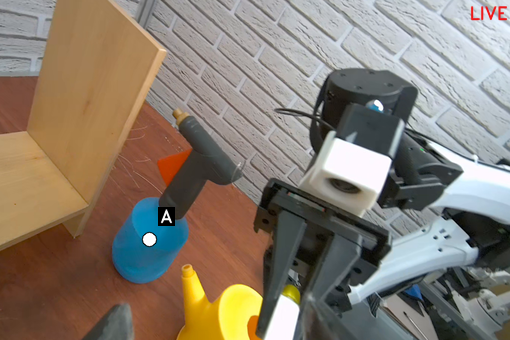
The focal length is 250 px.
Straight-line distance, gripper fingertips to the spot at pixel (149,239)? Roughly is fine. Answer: 267 mm
